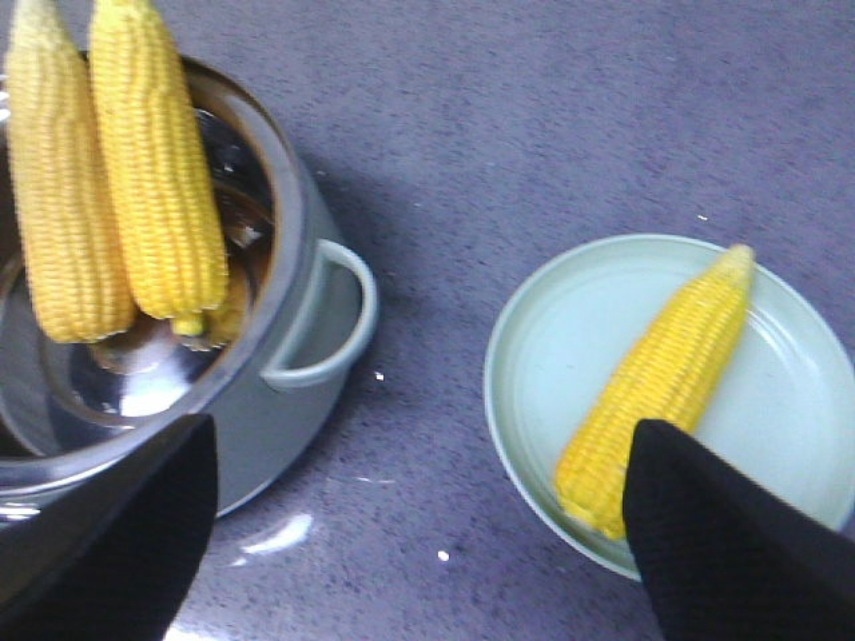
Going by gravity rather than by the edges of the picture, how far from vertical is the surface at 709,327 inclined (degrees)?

80

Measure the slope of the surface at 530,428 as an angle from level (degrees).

28

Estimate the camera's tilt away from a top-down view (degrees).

25

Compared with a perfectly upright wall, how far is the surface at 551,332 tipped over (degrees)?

76

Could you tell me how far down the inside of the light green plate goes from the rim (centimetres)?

2.0

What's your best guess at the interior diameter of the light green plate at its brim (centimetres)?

18.4

